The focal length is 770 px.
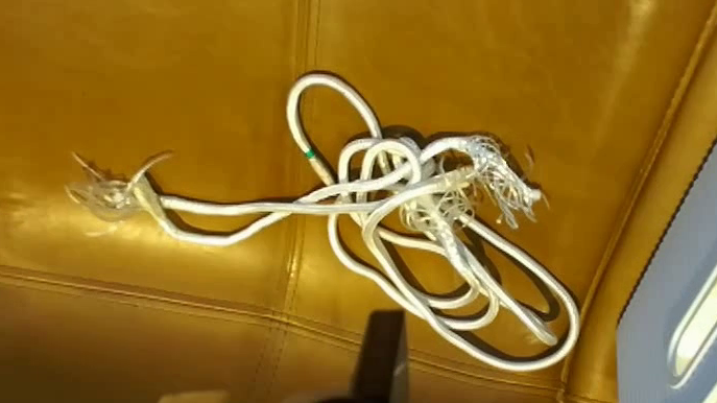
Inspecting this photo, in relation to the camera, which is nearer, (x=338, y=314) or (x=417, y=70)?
(x=417, y=70)

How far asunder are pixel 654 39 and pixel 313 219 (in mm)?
247

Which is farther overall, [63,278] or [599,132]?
[63,278]

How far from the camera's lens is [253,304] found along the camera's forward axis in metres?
0.57

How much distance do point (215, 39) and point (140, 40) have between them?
4.5 cm

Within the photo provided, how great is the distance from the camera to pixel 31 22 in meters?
0.49

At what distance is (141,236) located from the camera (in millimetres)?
558

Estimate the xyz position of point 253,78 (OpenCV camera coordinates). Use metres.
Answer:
(-0.061, -0.072, 0.479)

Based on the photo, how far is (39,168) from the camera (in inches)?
21.39

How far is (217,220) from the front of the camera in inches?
21.30

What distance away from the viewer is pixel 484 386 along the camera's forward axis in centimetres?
52.5

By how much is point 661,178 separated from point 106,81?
0.34m

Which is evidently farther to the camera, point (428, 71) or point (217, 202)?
point (217, 202)

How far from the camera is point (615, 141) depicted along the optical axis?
1.432ft

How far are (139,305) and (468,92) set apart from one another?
0.29 metres

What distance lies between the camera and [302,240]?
1.755 feet

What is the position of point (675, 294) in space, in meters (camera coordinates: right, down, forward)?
(0.174, 0.051, 0.399)
